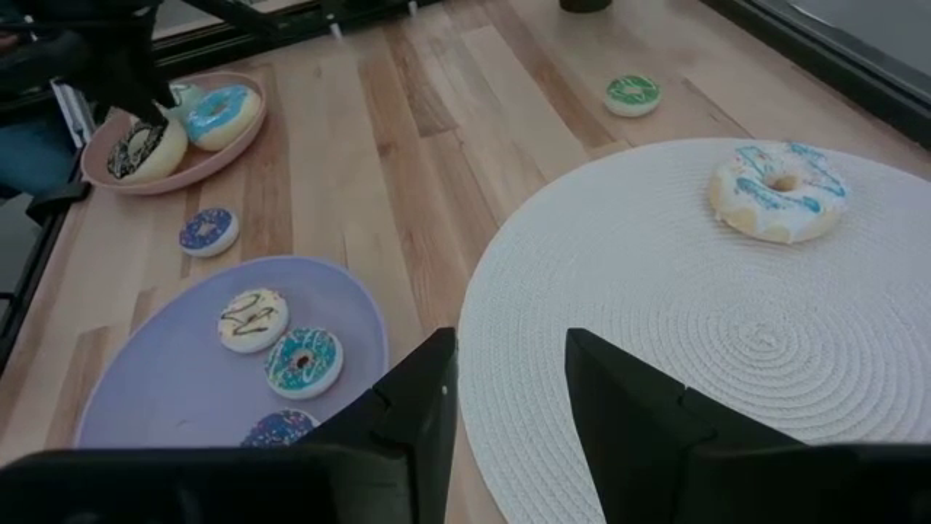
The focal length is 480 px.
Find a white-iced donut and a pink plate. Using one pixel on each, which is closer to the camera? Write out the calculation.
White-iced donut: at (253, 319), depth ≈ 32.5 cm
Pink plate: at (201, 162), depth ≈ 48.5 cm
Depths: 32.5 < 48.5
Closer: white-iced donut
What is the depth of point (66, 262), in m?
0.427
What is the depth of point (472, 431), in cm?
27.5
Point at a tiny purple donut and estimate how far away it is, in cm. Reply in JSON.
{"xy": [280, 430], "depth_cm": 27.4}
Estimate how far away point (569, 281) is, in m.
0.329
